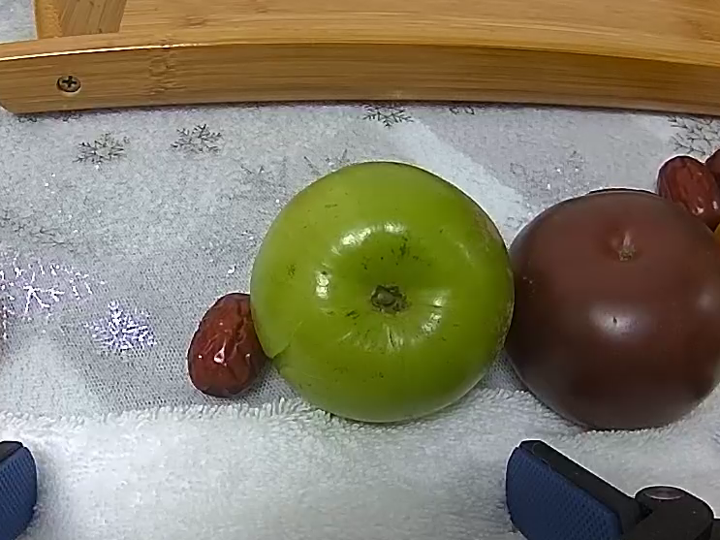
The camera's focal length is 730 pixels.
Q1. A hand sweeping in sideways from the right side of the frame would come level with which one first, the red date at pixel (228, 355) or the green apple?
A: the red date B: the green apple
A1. B: the green apple

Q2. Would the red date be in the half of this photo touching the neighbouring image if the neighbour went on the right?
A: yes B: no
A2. B: no

